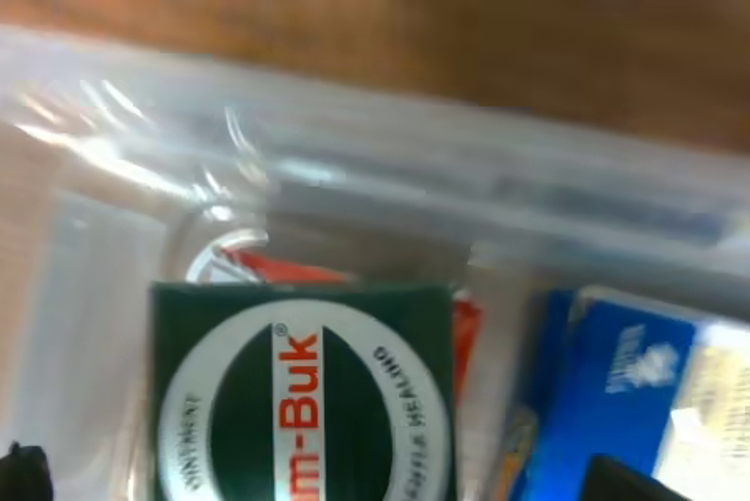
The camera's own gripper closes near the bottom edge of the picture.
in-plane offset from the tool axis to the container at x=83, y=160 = left: 7.9 cm and up: 3.8 cm
